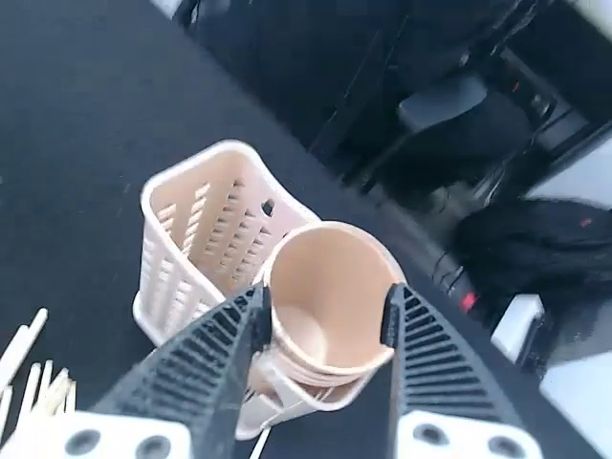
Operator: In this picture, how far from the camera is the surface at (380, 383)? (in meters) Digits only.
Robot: 0.373
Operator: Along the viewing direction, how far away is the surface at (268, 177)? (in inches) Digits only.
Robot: 10.8
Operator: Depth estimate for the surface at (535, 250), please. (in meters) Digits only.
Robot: 1.138
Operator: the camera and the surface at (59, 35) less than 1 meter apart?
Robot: Yes
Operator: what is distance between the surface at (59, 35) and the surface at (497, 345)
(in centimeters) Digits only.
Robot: 54.2
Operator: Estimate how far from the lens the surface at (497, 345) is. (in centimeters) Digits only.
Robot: 43.7
